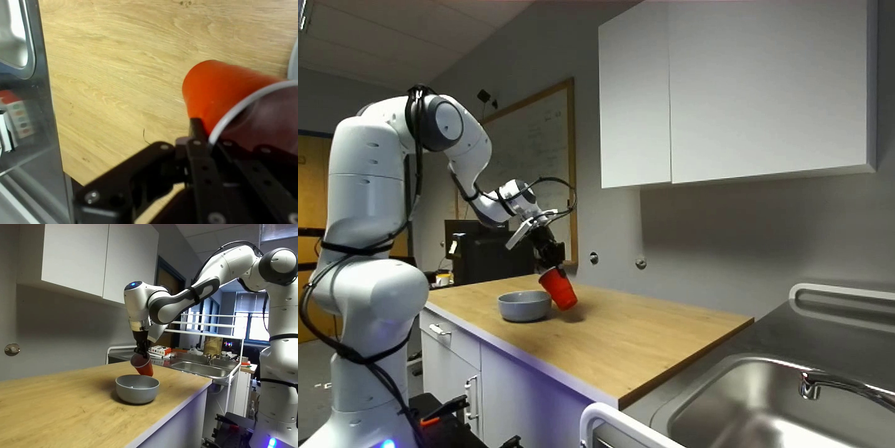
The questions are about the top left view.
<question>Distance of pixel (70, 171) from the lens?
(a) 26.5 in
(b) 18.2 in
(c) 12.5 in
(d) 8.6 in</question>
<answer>(a) 26.5 in</answer>
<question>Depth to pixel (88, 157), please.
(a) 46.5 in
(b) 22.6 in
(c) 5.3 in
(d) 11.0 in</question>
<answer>(b) 22.6 in</answer>
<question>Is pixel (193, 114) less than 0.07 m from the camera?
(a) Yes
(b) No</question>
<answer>(b) No</answer>
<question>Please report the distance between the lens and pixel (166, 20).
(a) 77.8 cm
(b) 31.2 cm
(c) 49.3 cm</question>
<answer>(b) 31.2 cm</answer>
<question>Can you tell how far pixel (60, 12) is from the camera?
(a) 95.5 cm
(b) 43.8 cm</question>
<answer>(b) 43.8 cm</answer>
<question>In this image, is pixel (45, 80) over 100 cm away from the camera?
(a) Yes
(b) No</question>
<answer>(b) No</answer>
